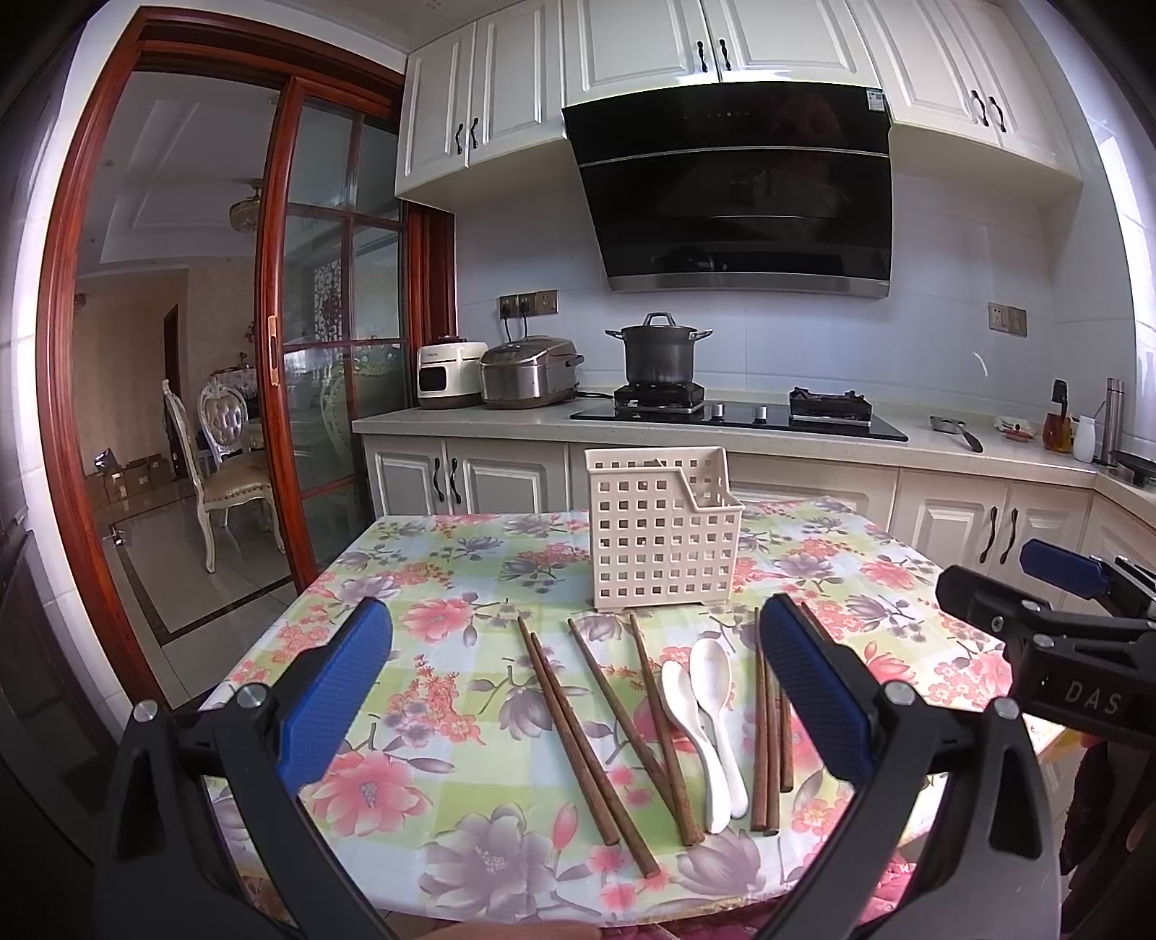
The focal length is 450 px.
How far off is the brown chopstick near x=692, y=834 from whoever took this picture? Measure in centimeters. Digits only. 18.4
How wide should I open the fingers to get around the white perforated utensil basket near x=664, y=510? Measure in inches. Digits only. 5.7
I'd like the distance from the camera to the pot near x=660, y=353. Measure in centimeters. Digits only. 111.6
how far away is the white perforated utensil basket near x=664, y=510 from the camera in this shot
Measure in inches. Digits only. 15.8
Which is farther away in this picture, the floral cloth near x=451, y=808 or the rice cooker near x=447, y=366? rice cooker
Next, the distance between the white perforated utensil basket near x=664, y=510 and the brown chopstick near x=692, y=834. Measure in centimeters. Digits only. 27.5
